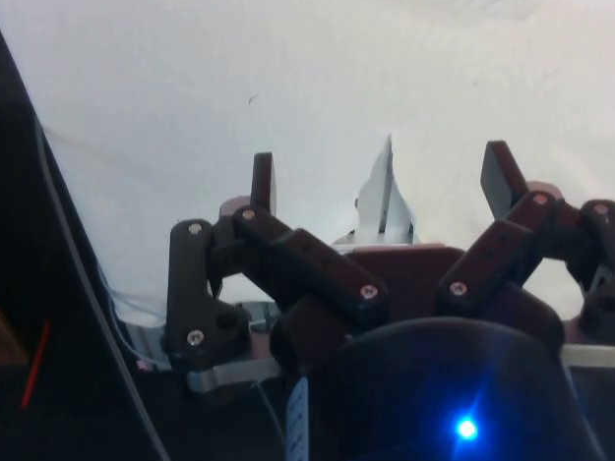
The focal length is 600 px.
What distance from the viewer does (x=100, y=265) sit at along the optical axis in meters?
0.825

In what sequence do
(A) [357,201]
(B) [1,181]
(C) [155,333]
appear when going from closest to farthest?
1. (A) [357,201]
2. (C) [155,333]
3. (B) [1,181]

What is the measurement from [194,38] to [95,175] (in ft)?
0.732

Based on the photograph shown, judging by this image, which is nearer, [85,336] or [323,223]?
[323,223]

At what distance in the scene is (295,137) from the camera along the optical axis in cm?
66.3

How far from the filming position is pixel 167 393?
1063 mm

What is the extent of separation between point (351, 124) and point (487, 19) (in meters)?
0.168

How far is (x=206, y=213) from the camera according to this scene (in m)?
0.751

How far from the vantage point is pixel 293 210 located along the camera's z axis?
0.746 meters

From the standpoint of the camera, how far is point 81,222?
0.768 metres

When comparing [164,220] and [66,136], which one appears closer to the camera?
[66,136]

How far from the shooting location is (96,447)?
104.6cm

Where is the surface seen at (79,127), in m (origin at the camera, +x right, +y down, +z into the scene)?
(-0.246, -0.111, 0.651)

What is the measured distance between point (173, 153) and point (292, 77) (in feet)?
0.552

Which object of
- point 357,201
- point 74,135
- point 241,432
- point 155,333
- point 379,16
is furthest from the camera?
point 241,432

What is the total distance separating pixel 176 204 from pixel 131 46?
21.5cm

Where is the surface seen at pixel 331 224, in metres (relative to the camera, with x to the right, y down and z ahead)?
(0.030, -0.007, 0.749)

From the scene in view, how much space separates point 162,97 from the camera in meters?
0.624

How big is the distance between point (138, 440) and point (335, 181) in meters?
0.634

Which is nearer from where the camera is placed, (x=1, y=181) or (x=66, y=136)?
(x=66, y=136)

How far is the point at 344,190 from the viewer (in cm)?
72.0

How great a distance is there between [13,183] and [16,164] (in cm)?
3.8

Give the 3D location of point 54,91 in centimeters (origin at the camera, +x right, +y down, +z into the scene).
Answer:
(-25.8, -14.1, 61.8)
